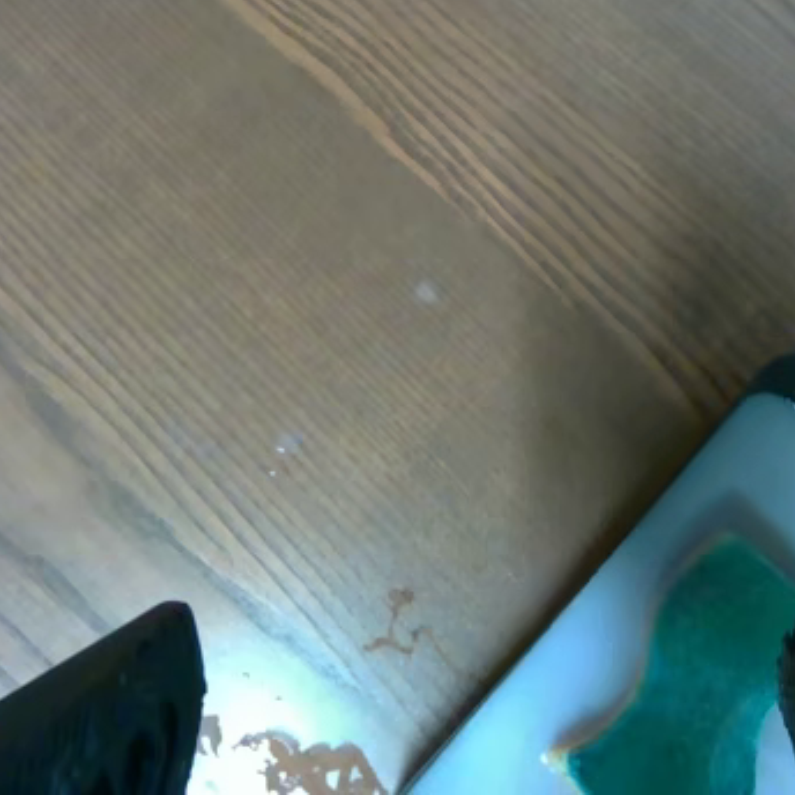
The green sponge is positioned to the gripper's right.
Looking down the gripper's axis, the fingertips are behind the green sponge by 13.1 centimeters.
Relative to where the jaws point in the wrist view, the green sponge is 18.9 centimeters down.
